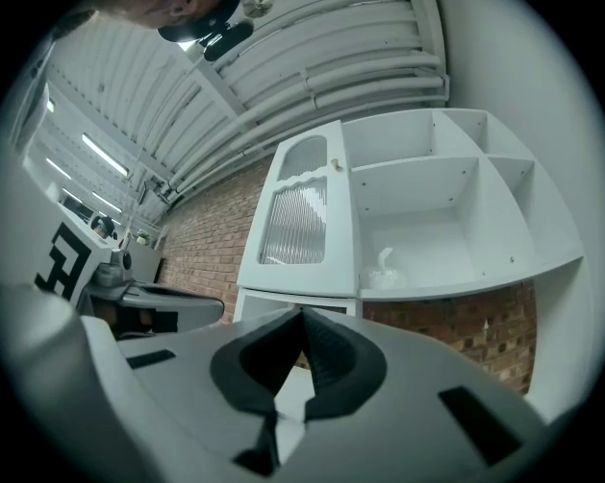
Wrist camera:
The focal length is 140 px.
The small knob @ <335, 164> sits 13.8 inches from the camera.
From the lens, the spot at <392, 309> is about 15.8 inches away.
distance from the small knob @ <335, 164> to the spot at <236, 214> is roughly 37.2 inches
The depth of the spot at <203, 197> is 65.3 inches.
In this image, the spot at <199, 141> is behind the spot at <201, 277> by roughly 18.9 inches.
As far as I can tell, the spot at <291, 105> is 35.4 inches from the camera.
